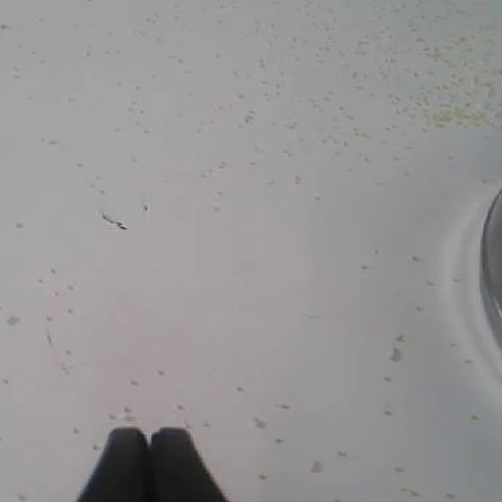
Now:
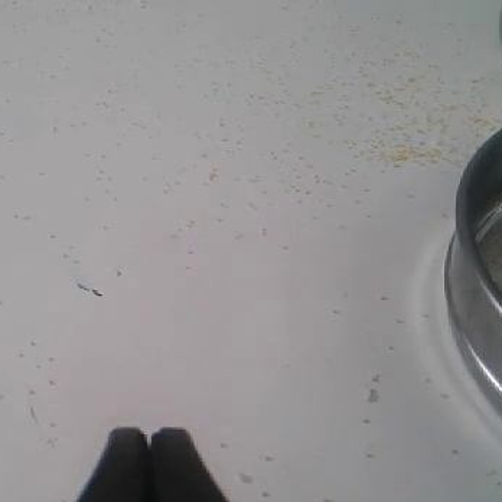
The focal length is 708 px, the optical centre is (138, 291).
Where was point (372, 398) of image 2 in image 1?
[395, 357]
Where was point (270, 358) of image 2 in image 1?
[294, 308]
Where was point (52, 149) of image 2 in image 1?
[84, 74]
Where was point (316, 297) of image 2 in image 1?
[346, 252]
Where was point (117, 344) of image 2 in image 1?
[139, 279]
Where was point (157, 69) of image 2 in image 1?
[199, 2]
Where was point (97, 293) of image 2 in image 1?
[121, 226]
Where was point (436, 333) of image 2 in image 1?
[465, 299]
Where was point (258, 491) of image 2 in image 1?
[272, 437]
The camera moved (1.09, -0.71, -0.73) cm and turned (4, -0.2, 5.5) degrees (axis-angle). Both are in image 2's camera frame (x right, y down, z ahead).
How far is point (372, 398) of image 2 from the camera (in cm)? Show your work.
Match in image 1: (395, 357)
Lens distortion: small
Corrected for the turn = (395, 357) rotated by (-4, 0.2, -5.5) degrees = (407, 382)
Parallax in x = 407 - 372 = 35 px
Pixels from centre = 407 - 138 = 269 px
Depth = (focal length × move right - pixels from centre × move ahead) / parallax = (708 × 1.09 - 269 × (-0.73)) / 35 = (771.72 - (-196.37)) / 35 = 968.09 / 35 = 27.7 cm
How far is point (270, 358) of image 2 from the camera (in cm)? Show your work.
Match in image 1: (294, 308)
Lens distortion: small
Corrected for the turn = (294, 308) rotated by (-4, 0.2, -5.5) degrees = (300, 342)
Parallax in x = 300 - 270 = 30 px
Pixels from centre = 300 - 138 = 162 px
Depth = (focal length × move right - pixels from centre × move ahead) / parallax = (708 × 1.09 - 162 × (-0.73)) / 30 = (771.72 - (-118.26)) / 30 = 889.98 / 30 = 29.7 cm
